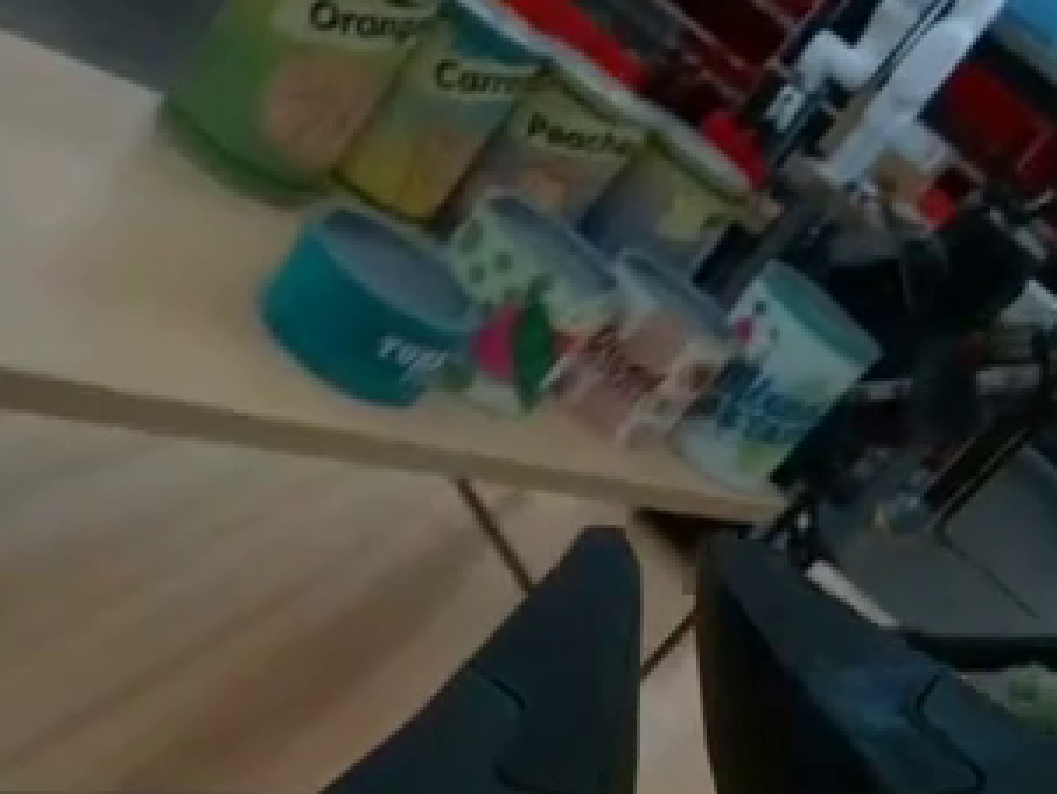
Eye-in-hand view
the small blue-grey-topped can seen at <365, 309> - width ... 6 centimeters
